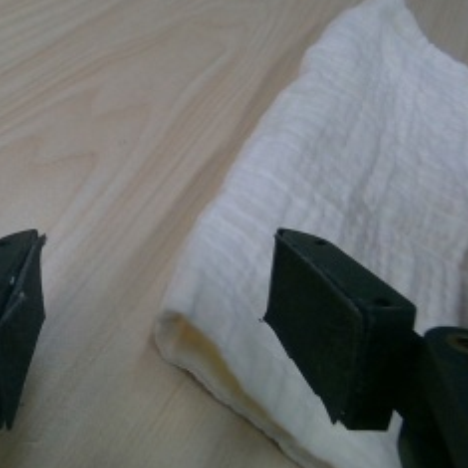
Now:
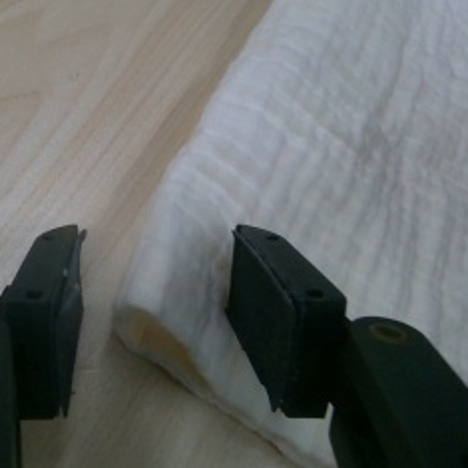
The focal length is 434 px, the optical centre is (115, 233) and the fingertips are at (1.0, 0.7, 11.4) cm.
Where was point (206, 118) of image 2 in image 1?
[228, 181]
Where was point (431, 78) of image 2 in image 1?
[402, 163]
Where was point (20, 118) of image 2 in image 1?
[81, 173]
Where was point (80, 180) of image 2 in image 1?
[127, 226]
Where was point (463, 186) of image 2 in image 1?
[428, 249]
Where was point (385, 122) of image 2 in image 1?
[366, 194]
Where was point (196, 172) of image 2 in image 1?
[221, 219]
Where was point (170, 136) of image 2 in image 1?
[197, 195]
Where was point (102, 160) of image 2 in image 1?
[145, 210]
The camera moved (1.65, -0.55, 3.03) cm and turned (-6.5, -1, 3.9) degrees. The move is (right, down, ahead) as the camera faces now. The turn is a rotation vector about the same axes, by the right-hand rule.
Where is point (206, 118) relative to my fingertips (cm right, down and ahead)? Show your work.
In image 1: (228, 181)
Lens distortion: small
Without the rotation = (228, 181) rotated by (6.5, 1, -3.9) degrees = (233, 122)
Disparity in x = 233 − 206 = 27 px
Pixels from centre = 233 − 115 = 118 px
Depth = (focal length × move right − pixels from centre × move ahead) ÷ disparity = (434 × 1.65 − 118 × 3.03) ÷ 27 = (716.1 − 357.54) ÷ 27 = 358.56 ÷ 27 = 13.3 cm
Right of the camera = (x − centre x) × depth ÷ focal length = (206 − 115) × 13.3 ÷ 434 = 2.8 cm
Down from the camera = (y − centre y) × depth ÷ focal length = (118 − 233) × 13.3 ÷ 434 = -3.5 cm
From the fingertips = (right, down, depth) − fingertips = (2.8, -3.5, 13.3) − (1.0, 0.7, 11.4) = (1.8, -4.2, 1.9) cm
Is that point where the fingertips would close? no
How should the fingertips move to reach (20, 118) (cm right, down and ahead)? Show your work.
In image 1: (81, 173)
Lens distortion: small
Without the rotation = (81, 173) rotated by (6.5, 1, -3.9) degrees = (82, 124)
Disparity in x = 82 − 20 = 62 px
Pixels from centre = 82 − 115 = -33 px
Depth = (focal length × move right − pixels from centre × move ahead) ÷ disparity = (434 × 1.65 − (-33) × 3.03) ÷ 62 = (716.1 − (-99.99)) ÷ 62 = 816.09 ÷ 62 = 13.2 cm
Right of the camera = (x − centre x) × depth ÷ focal length = (20 − 115) × 13.2 ÷ 434 = -2.9 cm
Down from the camera = (y − centre y) × depth ÷ focal length = (118 − 233) × 13.2 ÷ 434 = -3.5 cm
From the fingertips = (right, down, depth) − fingertips = (-2.9, -3.5, 13.2) − (1.0, 0.7, 11.4) = (-3.9, -4.2, 1.8) cm
Is that point where the fingertips would close? no
